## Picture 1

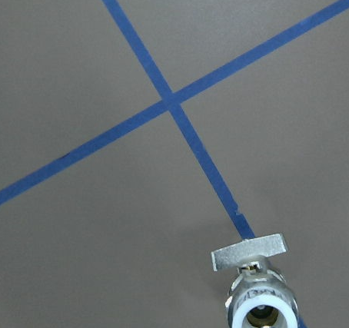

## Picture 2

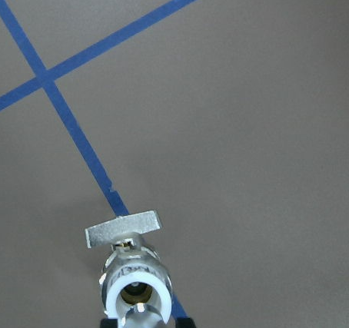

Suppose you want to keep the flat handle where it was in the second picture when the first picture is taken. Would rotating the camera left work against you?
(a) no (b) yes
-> b
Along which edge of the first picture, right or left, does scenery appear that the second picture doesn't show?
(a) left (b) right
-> a
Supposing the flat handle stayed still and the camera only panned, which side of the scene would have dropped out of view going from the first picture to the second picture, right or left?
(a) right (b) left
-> b
